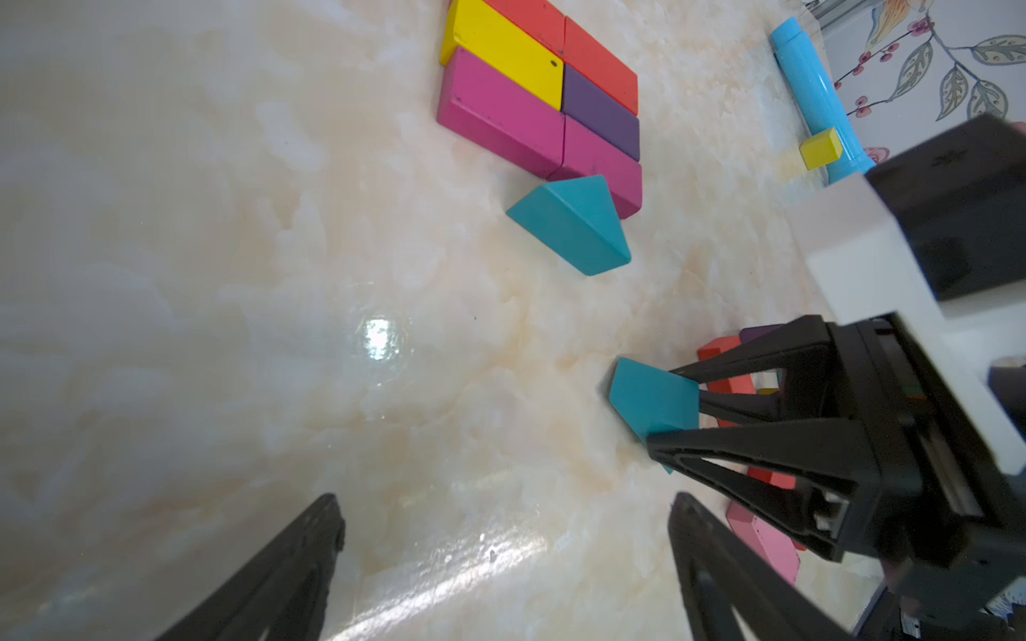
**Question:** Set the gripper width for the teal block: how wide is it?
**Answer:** 4.3 cm

